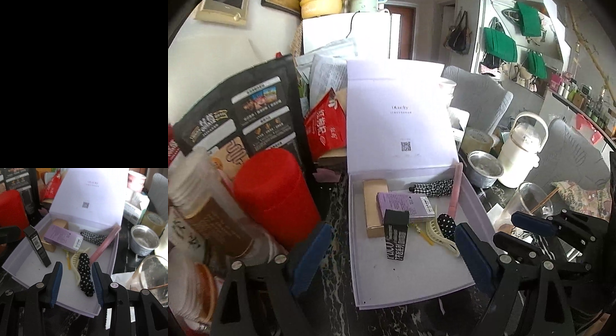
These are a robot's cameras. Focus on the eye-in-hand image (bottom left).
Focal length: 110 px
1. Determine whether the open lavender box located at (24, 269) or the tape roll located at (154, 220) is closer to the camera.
The open lavender box is closer.
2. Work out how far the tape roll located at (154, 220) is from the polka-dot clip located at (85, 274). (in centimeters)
Best guess: 33.5 centimeters.
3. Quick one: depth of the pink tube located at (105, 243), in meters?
0.252 meters or so.
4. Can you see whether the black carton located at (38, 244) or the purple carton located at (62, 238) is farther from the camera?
I'd go with the purple carton.
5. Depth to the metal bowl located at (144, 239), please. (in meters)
It's roughly 0.299 meters from the lens.
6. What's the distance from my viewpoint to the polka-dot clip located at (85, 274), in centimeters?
I'd estimate 21.6 centimeters.
